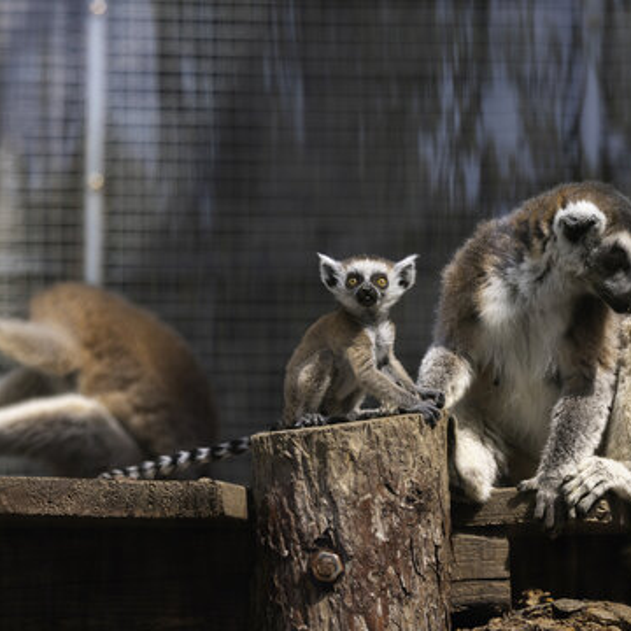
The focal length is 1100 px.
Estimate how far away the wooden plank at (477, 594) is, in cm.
283.8
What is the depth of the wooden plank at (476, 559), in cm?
287.1
